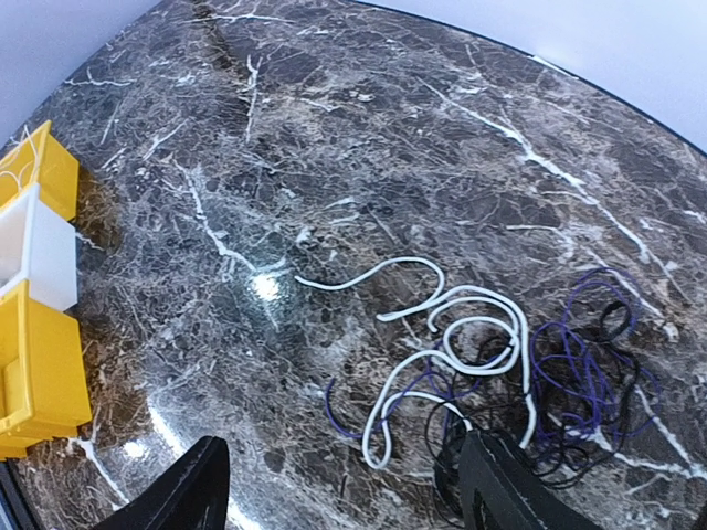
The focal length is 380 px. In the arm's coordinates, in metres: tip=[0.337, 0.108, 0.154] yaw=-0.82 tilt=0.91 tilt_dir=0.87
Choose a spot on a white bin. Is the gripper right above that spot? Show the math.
White bin: at (38, 242)
Spot straight below the gripper: (380, 445)
Error right in the picture ≈ -0.304 m
Error up in the picture ≈ 0.148 m
Picture right, in the arm's axes = (cos(yaw), sin(yaw)) = (cos(-0.82), sin(-0.82)) = (0.682, -0.731)
Picture up, in the arm's axes = (-sin(yaw), cos(yaw)) = (0.731, 0.682)
Move = error right × picture right + error up × picture up = -0.304 × (0.682, -0.731) + 0.148 × (0.731, 0.682) = (-0.099, 0.323) m
Target = tip + move = (0.337, 0.108) + (-0.099, 0.323) = (0.238, 0.431) m
Distance to move = √((-0.099)² + 0.323²) = 0.338 m
Lined up (within 0.02 m)? 0.338 ≥ 0.02, so no
